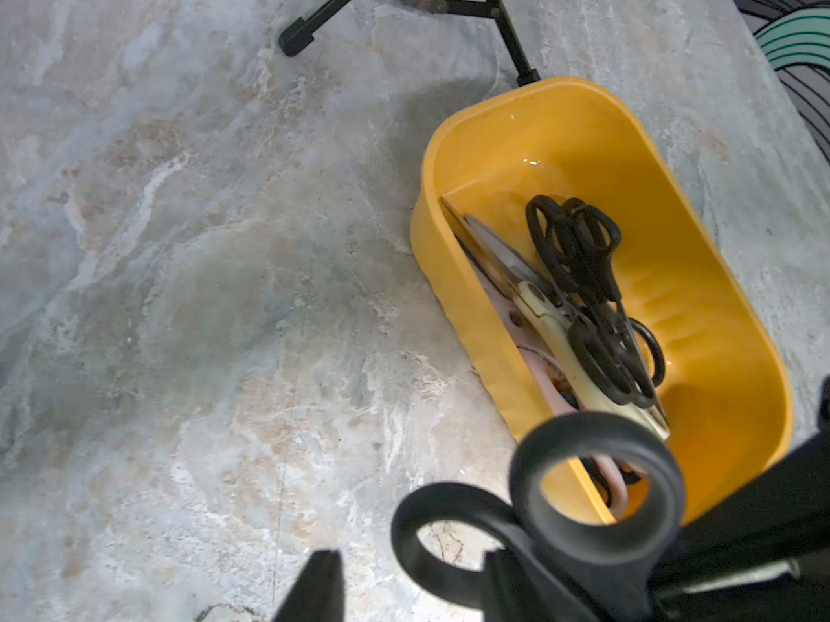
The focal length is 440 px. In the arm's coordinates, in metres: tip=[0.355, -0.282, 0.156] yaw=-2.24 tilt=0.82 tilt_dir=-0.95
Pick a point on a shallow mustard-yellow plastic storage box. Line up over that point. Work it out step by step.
Shallow mustard-yellow plastic storage box: at (551, 138)
Where the gripper would land: (403, 565)
Gap right in the picture ≈ 0.131 m
Gap up in the picture ≈ 0.224 m
Picture right, in the arm's axes = (cos(yaw), sin(yaw)) = (cos(-2.24), sin(-2.24)) = (-0.620, -0.784)
Picture up, in the arm's axes = (-sin(yaw), cos(yaw)) = (0.784, -0.620)
Move = gap right × picture right + gap up × picture up = 0.131 × (-0.620, -0.784) + 0.224 × (0.784, -0.620) = (0.094, -0.242) m
Target = tip + move = (0.355, -0.282) + (0.094, -0.242) = (0.449, -0.524) m
Distance to move = √(0.094² + (-0.242)²) = 0.260 m
Lined up before the move (within 0.02 m)? 0.260 ≥ 0.02, so no
